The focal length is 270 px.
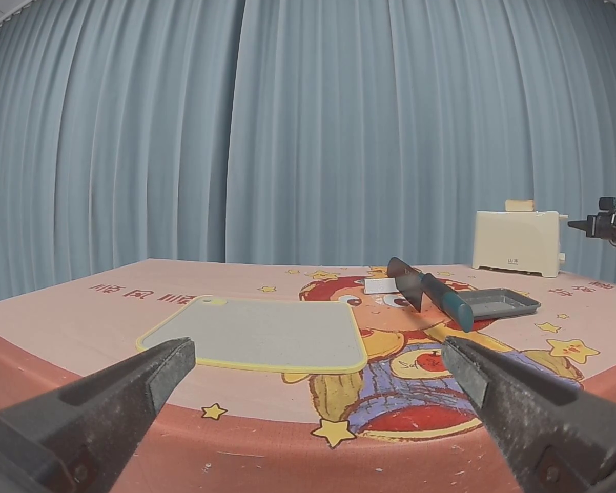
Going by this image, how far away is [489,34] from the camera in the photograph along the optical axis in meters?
1.01

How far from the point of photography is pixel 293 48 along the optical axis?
3.596ft

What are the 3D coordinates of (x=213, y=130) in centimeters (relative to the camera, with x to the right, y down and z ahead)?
(-44.2, -53.2, 112.5)

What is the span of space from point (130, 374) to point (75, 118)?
193.5cm

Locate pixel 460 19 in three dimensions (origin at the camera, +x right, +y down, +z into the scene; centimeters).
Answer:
(84.8, -121.6, 100.7)

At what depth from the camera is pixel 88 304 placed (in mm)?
354

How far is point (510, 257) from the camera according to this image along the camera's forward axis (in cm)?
57.3

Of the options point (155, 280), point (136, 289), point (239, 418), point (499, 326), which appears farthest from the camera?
point (155, 280)

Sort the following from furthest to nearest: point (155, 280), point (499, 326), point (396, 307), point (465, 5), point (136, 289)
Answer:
point (465, 5) > point (155, 280) > point (136, 289) > point (396, 307) > point (499, 326)

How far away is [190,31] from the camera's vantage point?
3.498ft

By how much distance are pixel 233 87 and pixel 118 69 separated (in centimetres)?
78.3

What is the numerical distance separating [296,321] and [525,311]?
0.34 metres

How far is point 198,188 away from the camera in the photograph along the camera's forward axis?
46.72 inches

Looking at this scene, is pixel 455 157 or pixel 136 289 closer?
pixel 136 289

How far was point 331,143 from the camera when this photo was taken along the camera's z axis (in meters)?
1.15

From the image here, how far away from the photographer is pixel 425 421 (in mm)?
171

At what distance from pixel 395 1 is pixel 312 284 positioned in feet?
5.01

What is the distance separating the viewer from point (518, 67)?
1035 millimetres

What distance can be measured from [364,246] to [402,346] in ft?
3.06

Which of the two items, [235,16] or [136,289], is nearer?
[136,289]

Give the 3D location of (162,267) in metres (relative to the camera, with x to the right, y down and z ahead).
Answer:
(-0.382, 0.063, 0.653)

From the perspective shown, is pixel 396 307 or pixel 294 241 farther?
pixel 294 241

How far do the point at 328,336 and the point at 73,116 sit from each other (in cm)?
191.7
